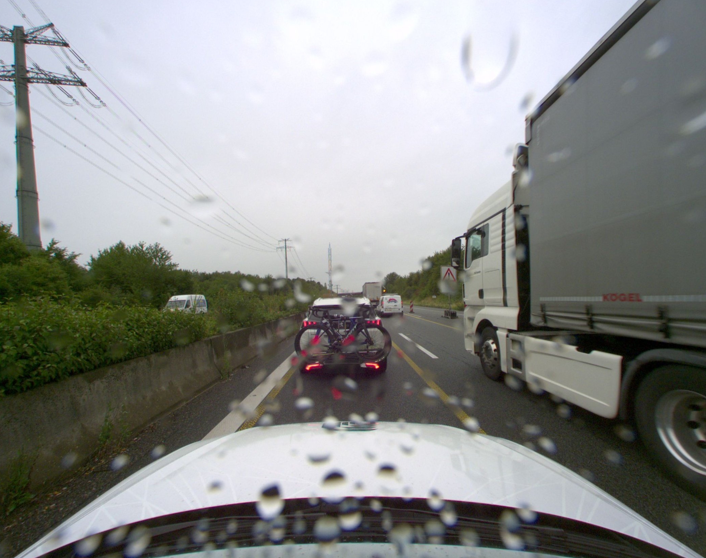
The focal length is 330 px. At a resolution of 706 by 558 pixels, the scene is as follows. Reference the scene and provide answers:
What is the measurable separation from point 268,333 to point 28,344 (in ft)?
25.7

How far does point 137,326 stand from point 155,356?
0.48m

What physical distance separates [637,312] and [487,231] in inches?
148

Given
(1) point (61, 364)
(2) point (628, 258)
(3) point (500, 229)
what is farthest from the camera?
(3) point (500, 229)

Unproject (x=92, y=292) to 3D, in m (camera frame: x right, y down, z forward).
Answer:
(-24.79, 1.32, 30.45)

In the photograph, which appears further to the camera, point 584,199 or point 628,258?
point 584,199

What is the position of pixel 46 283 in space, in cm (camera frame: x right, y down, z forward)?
(-2374, 38, 2468)

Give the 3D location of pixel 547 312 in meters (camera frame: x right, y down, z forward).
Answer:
(2.47, 0.43, 4.25)

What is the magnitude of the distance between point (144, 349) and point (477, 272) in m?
5.81

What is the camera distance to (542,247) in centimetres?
432

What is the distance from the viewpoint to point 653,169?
282cm

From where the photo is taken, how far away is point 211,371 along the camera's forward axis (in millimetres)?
5922

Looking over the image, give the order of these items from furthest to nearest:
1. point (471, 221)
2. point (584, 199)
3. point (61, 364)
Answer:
point (471, 221), point (584, 199), point (61, 364)

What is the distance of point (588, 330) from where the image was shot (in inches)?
140

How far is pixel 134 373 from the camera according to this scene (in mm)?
3962

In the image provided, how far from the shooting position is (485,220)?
631 cm

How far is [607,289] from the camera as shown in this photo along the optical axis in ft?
10.8

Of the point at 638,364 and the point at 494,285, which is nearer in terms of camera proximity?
the point at 638,364

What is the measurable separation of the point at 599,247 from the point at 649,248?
582 mm

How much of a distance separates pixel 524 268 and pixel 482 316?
168cm

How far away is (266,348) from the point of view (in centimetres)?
955

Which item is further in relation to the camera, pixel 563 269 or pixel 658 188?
pixel 563 269

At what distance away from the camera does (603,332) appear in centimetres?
333
